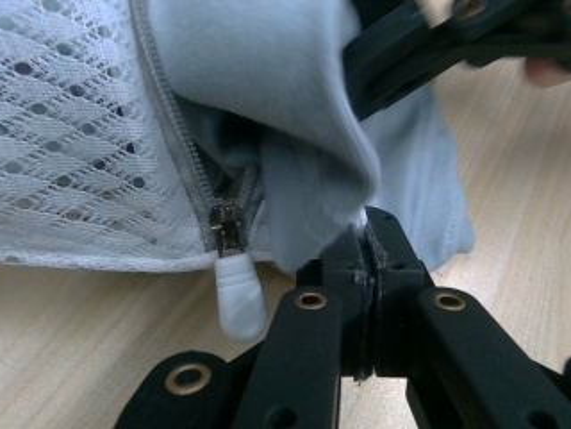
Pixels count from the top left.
Okay, the surface at (505, 181) versus the surface at (314, 238): which one's closer to the camera? The surface at (314, 238)
What depth would a depth sensor at the camera report for the surface at (459, 215)? Round it. 6 in
Could you figure out which of the surface at (190, 317) and the surface at (252, 395) is farther away? The surface at (190, 317)
Pick the farther one: the surface at (122, 294) or the surface at (446, 100). The surface at (446, 100)
How far apart are the surface at (122, 294) and the surface at (252, 395) in real space, point to point? Round it. 3 in
